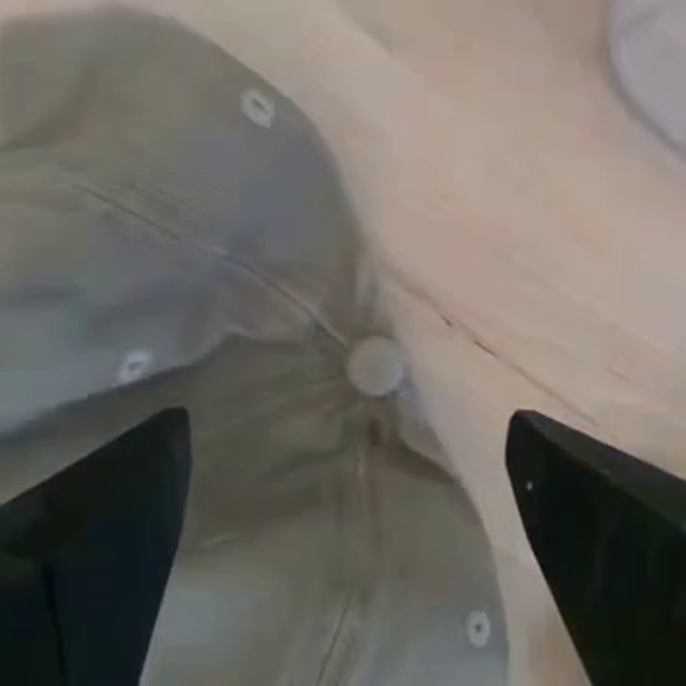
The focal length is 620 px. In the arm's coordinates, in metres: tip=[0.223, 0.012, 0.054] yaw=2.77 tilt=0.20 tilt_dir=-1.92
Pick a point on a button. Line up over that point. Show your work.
Button: pixel (374, 361)
Going straight down, the gripper lands at: (341, 373)
Error right in the picture ≈ 0.009 m
Error up in the picture ≈ 0.004 m
Picture right, in the arm's axes = (cos(yaw), sin(yaw)) = (cos(2.77), sin(2.77)) = (-0.932, 0.363)
Picture up, in the arm's axes = (-sin(yaw), cos(yaw)) = (-0.363, -0.932)
Move = error right × picture right + error up × picture up = 0.009 × (-0.932, 0.363) + 0.004 × (-0.363, -0.932) = (-0.010, 0.000) m
New position = tip + move = (0.223, 0.012) + (-0.010, 0.000) = (0.213, 0.012) m
Distance to move = √((-0.010)² + 0.000²) = 0.010 m
Lined up before the move (within 0.02 m)? 0.010 < 0.02, so yes
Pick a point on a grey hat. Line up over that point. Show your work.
Grey hat: pixel (124, 279)
Going straight down, the gripper lands at: (341, 373)
Error right in the picture ≈ -0.054 m
Error up in the picture ≈ 0.027 m
Picture right, in the arm's axes = (cos(yaw), sin(yaw)) = (cos(2.77), sin(2.77)) = (-0.932, 0.363)
Picture up, in the arm's axes = (-sin(yaw), cos(yaw)) = (-0.363, -0.932)
Move = error right × picture right + error up × picture up = -0.054 × (-0.932, 0.363) + 0.027 × (-0.363, -0.932) = (0.041, -0.045) m
New position = tip + move = (0.223, 0.012) + (0.041, -0.045) = (0.264, -0.033) m
Distance to move = √(0.041² + (-0.045)²) = 0.061 m
Lined up before the move (within 0.02 m)? 0.061 ≥ 0.02, so no
